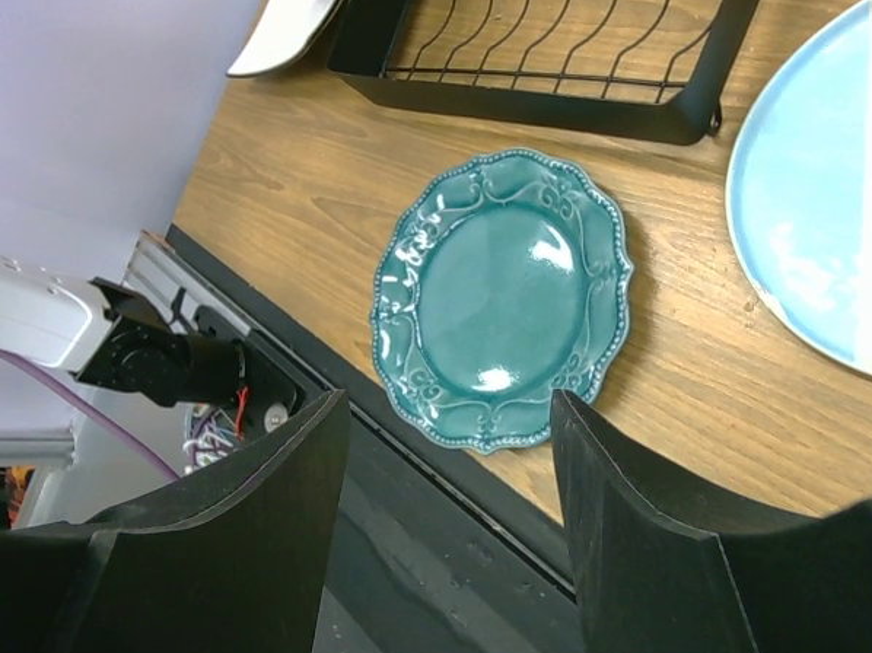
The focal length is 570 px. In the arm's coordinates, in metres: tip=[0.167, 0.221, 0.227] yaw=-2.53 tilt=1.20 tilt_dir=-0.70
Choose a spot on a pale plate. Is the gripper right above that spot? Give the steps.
Pale plate: pixel (831, 175)
Going straight down, the gripper lands at: (674, 438)
Gap right in the picture: about 0.096 m
Gap up in the picture: about 0.128 m
Picture right, in the arm's axes = (cos(yaw), sin(yaw)) = (cos(-2.53), sin(-2.53)) = (-0.819, -0.574)
Picture up, in the arm's axes = (-sin(yaw), cos(yaw)) = (0.574, -0.819)
Move = gap right * picture right + gap up * picture up = 0.096 * (-0.819, -0.574) + 0.128 * (0.574, -0.819) = (-0.005, -0.160) m
Goal = tip + move = (0.167, 0.221) + (-0.005, -0.160) = (0.162, 0.061) m
Length of the move = sqrt((-0.005)^2 + (-0.160)^2) = 0.160 m
Lined up (within 0.02 m)? 0.160 >= 0.02, so no
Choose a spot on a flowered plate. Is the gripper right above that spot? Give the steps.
Flowered plate: pixel (500, 303)
Going straight down, the gripper lands at: (674, 438)
Gap right in the picture: about -0.104 m
Gap up in the picture: about 0.095 m
Picture right, in the arm's axes = (cos(yaw), sin(yaw)) = (cos(-2.53), sin(-2.53)) = (-0.819, -0.574)
Picture up, in the arm's axes = (-sin(yaw), cos(yaw)) = (0.574, -0.819)
Move = gap right * picture right + gap up * picture up = -0.104 * (-0.819, -0.574) + 0.095 * (0.574, -0.819) = (0.140, -0.018) m
Goal = tip + move = (0.167, 0.221) + (0.140, -0.018) = (0.307, 0.203) m
Length of the move = sqrt(0.140^2 + (-0.018)^2) = 0.141 m
Lined up (within 0.02 m)? 0.141 >= 0.02, so no
